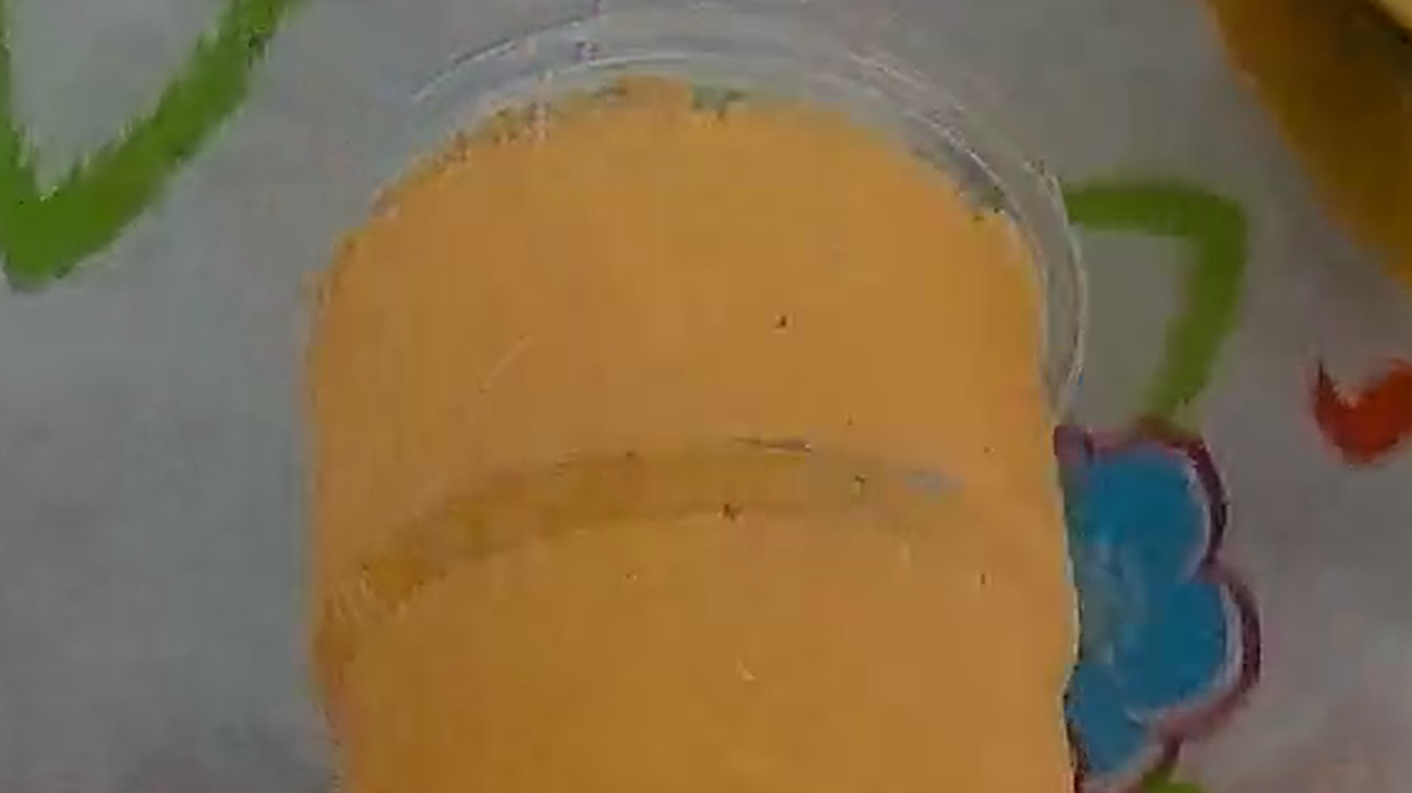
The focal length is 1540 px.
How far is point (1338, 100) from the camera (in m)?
0.172
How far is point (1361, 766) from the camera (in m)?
0.177
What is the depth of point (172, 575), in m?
0.203
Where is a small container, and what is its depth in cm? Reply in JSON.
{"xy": [692, 550], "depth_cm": 9.8}
